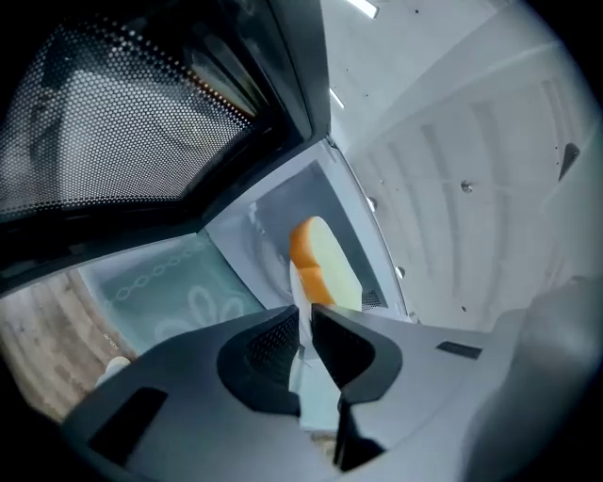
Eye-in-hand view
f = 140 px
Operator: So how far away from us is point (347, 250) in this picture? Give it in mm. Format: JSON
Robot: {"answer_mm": 204}
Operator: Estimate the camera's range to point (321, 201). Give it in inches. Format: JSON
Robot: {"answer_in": 7.3}
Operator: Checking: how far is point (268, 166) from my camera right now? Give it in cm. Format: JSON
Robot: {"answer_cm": 14.6}
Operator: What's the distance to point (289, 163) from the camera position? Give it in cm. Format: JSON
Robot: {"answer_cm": 16.7}
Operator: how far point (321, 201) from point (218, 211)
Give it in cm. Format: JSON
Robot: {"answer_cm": 14.4}
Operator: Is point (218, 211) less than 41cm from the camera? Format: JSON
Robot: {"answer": true}
